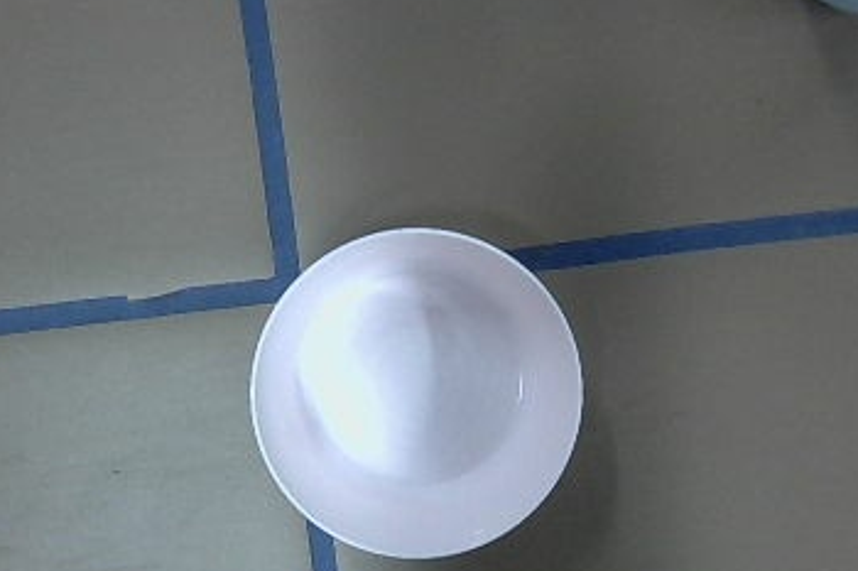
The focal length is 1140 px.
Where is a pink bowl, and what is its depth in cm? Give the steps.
Pixel: (417, 390)
Edge pixels: (248, 394), (584, 394)
Size in pixels = 584 - 248 = 336 px
Real size ≈ 12.1 cm
Depth = focal length * real size / size in pixels = 1140 * 12.1 / 336 = 41.1 cm
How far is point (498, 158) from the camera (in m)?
0.440
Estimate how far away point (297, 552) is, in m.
0.462
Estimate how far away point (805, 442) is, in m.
0.457
